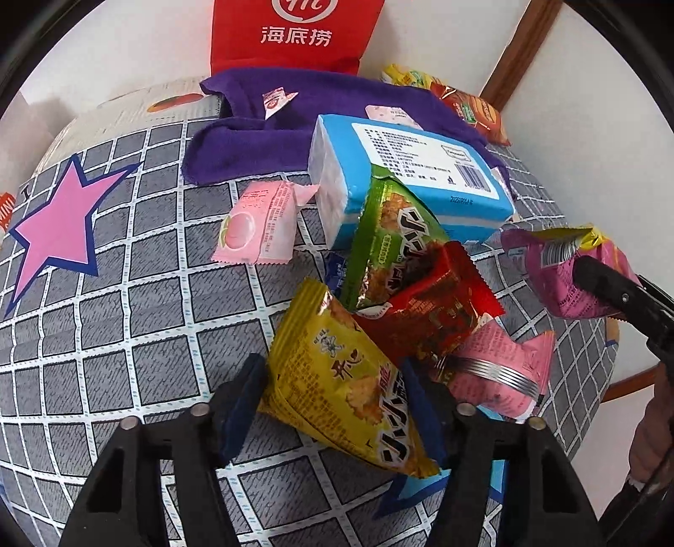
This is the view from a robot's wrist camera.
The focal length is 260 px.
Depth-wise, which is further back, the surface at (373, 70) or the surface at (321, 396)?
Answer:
The surface at (373, 70).
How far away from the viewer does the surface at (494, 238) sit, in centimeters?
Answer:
About 22.6 cm.
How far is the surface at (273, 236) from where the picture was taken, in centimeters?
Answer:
About 14.4 cm.
